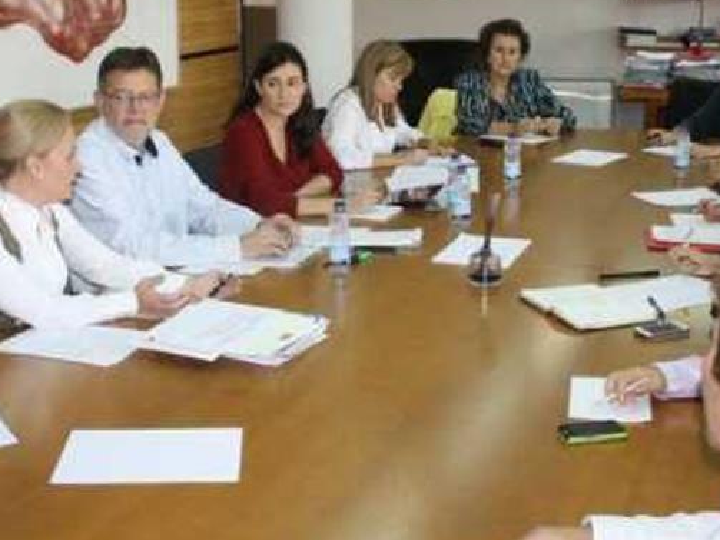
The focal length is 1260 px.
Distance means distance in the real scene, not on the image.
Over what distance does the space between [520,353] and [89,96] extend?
9.77 ft

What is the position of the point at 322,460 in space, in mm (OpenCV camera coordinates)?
(-61, 310, 2050)

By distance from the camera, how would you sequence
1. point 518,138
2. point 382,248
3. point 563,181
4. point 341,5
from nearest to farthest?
point 382,248, point 563,181, point 518,138, point 341,5

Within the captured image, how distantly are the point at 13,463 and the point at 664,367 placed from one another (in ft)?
3.91

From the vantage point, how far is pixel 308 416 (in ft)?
7.37

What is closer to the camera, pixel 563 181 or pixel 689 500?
pixel 689 500

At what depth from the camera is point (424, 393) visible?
2.37 meters

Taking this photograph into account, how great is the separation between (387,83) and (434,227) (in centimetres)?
155

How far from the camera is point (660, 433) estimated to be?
221cm

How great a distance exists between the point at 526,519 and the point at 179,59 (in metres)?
4.37

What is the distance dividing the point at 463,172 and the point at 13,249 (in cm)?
180

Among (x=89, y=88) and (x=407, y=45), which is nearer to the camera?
(x=89, y=88)

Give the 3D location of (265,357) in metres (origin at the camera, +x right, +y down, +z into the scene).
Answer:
(-0.19, 0.17, 2.50)

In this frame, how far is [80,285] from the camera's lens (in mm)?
3319

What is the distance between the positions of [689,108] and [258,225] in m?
3.36

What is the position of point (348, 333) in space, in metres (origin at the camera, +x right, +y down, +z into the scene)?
(-0.03, 0.14, 2.74)

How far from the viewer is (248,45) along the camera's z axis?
692cm

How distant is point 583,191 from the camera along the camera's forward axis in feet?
14.6

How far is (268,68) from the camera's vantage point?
433 cm

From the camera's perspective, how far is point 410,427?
2.20 meters

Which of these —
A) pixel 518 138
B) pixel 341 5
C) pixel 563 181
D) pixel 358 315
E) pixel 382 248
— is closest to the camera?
pixel 358 315

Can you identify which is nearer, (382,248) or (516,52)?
(382,248)

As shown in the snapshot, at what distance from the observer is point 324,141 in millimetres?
4856
